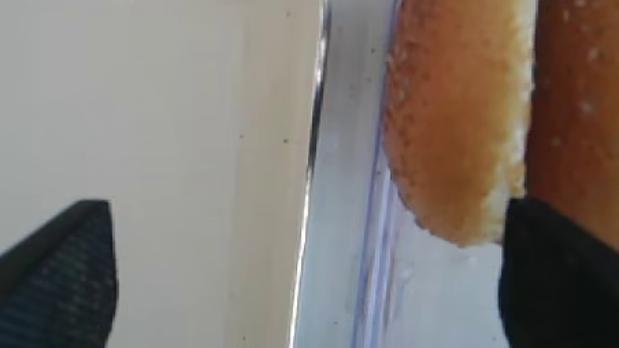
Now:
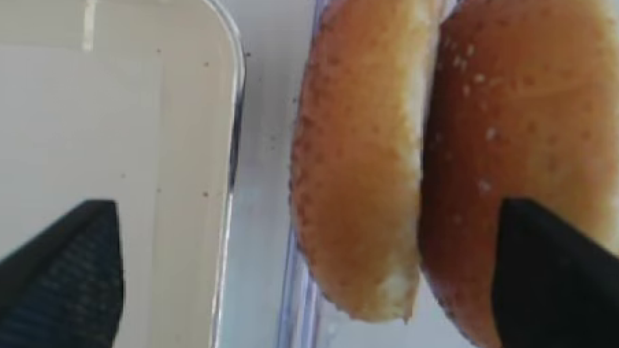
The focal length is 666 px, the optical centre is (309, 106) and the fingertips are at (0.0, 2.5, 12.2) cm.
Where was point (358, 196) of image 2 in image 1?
[466, 110]
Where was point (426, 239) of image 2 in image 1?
[530, 155]
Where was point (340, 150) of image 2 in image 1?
[448, 66]
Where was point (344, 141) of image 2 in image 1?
[453, 58]
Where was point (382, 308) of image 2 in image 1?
[484, 225]
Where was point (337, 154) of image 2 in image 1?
[445, 70]
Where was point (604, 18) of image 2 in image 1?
out of view
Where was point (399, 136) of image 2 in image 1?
[511, 48]
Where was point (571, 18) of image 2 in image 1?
out of view
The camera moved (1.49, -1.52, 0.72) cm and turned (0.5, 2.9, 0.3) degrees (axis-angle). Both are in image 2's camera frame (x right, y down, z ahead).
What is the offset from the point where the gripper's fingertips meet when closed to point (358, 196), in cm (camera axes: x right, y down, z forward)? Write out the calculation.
Same point in image 1: (466, 110)
Lens distortion: small
Corrected for the turn = (466, 110) rotated by (-0.5, -2.9, -0.3) degrees = (431, 115)
Disparity in y = 115 - 196 = -81 px
Pixels from centre = 115 - 106 = 9 px
Depth = (focal length * move down - pixels from centre * move ahead) / disparity = (666 * (-1.52) - 9 * 0.72) / (-81) = (-1012.32 - 6.48) / (-81) = -1018.8 / (-81) = 12.6 cm
Right of the camera = (x - centre x) * depth / focal length = (358 - 309) * 12.6 / 666 = 0.9 cm
Down from the camera = (y - centre y) * depth / focal length = (196 - 106) * 12.6 / 666 = 1.7 cm
Offset = (right, down, depth) - fingertips = (0.9, 1.7, 12.6) - (0.0, 2.5, 12.2) = (0.9, -0.8, 0.4) cm
Between the fingers? maybe
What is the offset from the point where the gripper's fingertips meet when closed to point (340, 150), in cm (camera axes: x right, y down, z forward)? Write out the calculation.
Same point in image 1: (448, 66)
Lens distortion: small
Corrected for the turn = (448, 66) rotated by (-0.5, -2.9, -0.3) degrees = (413, 72)
Disparity in y = 72 - 150 = -78 px
Pixels from centre = 72 - 106 = -34 px
Depth = (focal length * move down - pixels from centre * move ahead) / disparity = (666 * (-1.52) - (-34) * 0.72) / (-78) = (-1012.32 - (-24.48)) / (-78) = -987.84 / (-78) = 12.7 cm
Right of the camera = (x - centre x) * depth / focal length = (340 - 309) * 12.7 / 666 = 0.6 cm
Down from the camera = (y - centre y) * depth / focal length = (150 - 106) * 12.7 / 666 = 0.8 cm
Offset = (right, down, depth) - fingertips = (0.6, 0.8, 12.7) - (0.0, 2.5, 12.2) = (0.6, -1.7, 0.5) cm
Between the fingers? maybe
